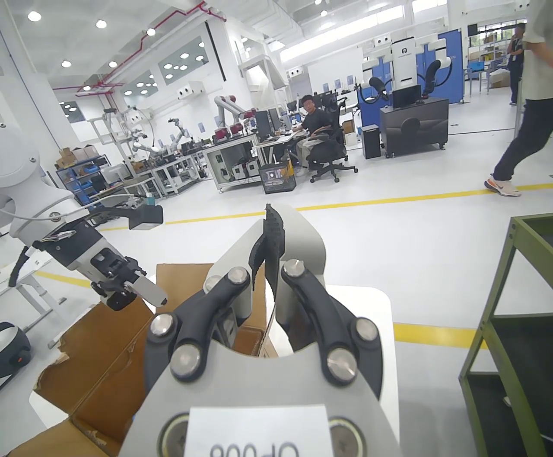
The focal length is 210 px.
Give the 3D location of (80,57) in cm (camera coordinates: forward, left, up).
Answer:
(506.6, 496.1, 443.5)

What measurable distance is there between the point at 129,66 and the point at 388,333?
882.2 centimetres

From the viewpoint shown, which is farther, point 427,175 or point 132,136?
point 132,136

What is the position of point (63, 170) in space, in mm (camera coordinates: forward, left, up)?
(4627, 4736, 1224)

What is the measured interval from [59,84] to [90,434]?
8.905m

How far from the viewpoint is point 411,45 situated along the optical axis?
2650 millimetres

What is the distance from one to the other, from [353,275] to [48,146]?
6.759m

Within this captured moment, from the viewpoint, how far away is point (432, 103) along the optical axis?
2645 mm

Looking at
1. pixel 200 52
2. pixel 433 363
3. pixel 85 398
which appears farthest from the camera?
pixel 200 52

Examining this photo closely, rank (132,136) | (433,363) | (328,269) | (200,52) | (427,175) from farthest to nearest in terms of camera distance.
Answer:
(200,52)
(132,136)
(427,175)
(328,269)
(433,363)

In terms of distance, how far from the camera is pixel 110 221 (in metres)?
4.557

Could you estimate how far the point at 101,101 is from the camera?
652.5 centimetres

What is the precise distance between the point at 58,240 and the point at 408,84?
4.108 m

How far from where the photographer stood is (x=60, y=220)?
0.763ft

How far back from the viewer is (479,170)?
2091 millimetres

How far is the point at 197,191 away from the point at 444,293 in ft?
14.696

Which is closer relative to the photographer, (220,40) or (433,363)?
(433,363)

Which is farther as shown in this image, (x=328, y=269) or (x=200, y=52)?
(x=200, y=52)

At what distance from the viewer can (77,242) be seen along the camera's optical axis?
24.8 cm

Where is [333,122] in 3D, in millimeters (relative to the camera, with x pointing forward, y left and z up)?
(2956, -970, 1453)

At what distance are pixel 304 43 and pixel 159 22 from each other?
13.366 ft

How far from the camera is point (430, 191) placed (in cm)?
201.4

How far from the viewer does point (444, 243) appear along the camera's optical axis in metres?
1.396
